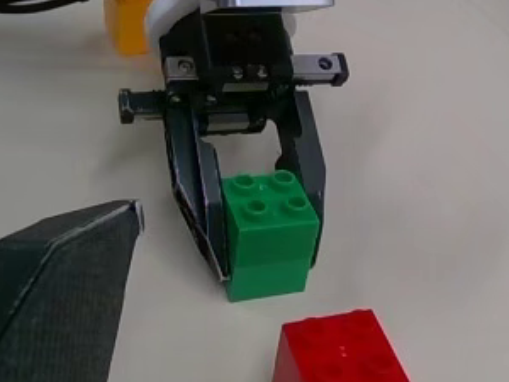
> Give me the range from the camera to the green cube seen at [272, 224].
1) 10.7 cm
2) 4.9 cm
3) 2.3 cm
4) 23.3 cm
4
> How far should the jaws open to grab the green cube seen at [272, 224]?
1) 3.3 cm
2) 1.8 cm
1
